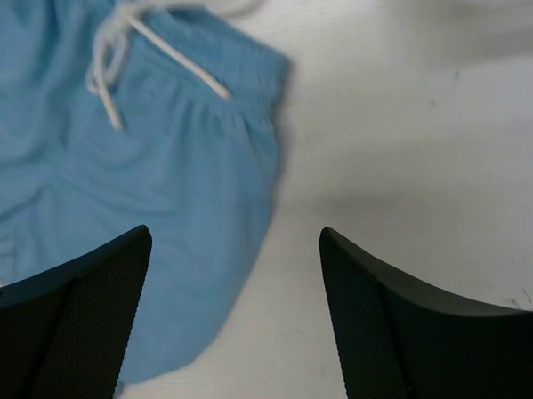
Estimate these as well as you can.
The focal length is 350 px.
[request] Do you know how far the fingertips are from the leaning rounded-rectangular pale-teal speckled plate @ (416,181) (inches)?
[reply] Not found.
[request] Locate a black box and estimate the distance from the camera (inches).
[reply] No black box visible.
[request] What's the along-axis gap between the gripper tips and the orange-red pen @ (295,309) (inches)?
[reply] Can't see any orange-red pen.
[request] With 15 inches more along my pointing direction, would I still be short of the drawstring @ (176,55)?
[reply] No.
